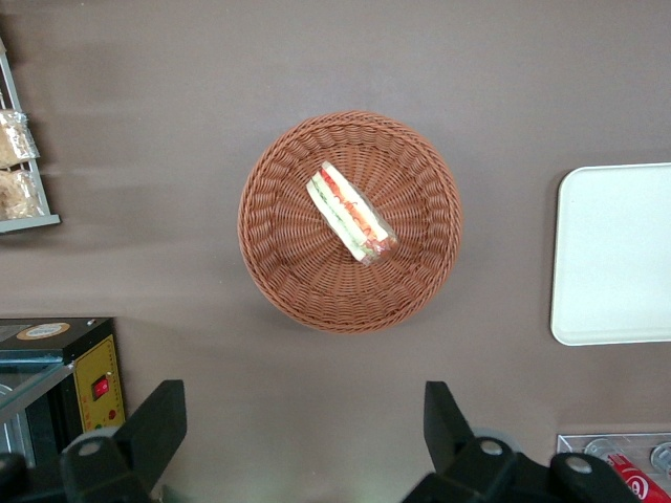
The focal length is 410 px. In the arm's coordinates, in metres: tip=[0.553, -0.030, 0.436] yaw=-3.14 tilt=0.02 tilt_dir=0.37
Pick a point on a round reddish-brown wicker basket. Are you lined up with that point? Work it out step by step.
Round reddish-brown wicker basket: at (297, 259)
Spot straight below the gripper: (334, 242)
Offset right in the image ≈ -0.055 m
Offset up in the image ≈ -0.024 m
Image right, in the arm's axes = (cos(yaw), sin(yaw)) = (cos(-3.14), sin(-3.14)) = (-1.000, -0.002)
Image up, in the arm's axes = (-sin(yaw), cos(yaw)) = (0.002, -1.000)
Move = offset right · image right + offset up · image up = -0.055 · (-1.000, -0.002) + (-0.024) · (0.002, -1.000) = (0.055, 0.024) m
Target = tip + move = (0.553, -0.030) + (0.055, 0.024) = (0.608, -0.006) m
Distance to move = √(0.055² + 0.024²) = 0.060 m
Lined up (within 0.02 m)? 0.060 ≥ 0.02, so no
